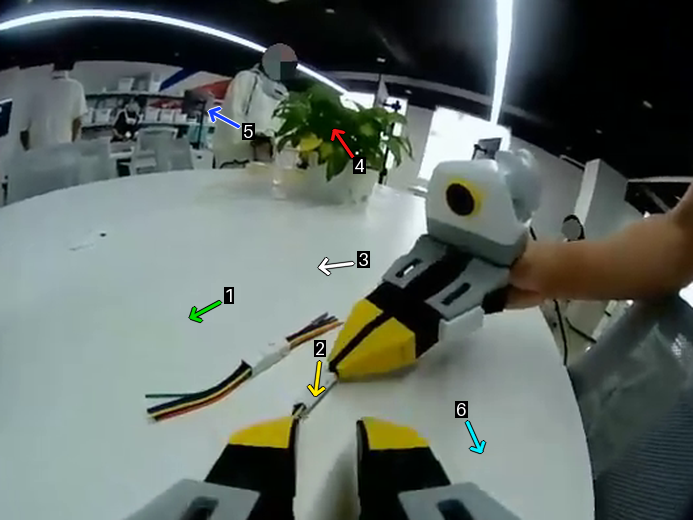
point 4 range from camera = 631 millimetres.
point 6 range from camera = 126 millimetres.
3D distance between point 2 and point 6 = 112 millimetres.
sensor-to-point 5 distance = 3578 millimetres.
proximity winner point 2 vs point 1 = Point 2.
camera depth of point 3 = 323 millimetres.
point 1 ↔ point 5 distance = 4648 millimetres.
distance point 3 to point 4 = 453 millimetres.
